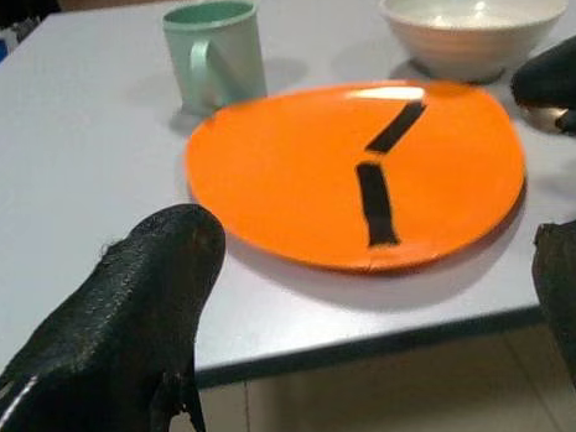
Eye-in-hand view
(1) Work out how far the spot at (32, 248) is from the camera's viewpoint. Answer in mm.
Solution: 326 mm.
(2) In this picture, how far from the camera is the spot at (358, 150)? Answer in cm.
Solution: 35.7 cm.
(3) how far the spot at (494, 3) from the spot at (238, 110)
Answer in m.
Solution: 0.279 m.
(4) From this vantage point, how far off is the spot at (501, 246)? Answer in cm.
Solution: 26.4 cm.
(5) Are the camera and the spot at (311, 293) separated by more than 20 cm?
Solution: Yep.
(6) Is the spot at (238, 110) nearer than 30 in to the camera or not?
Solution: Yep.
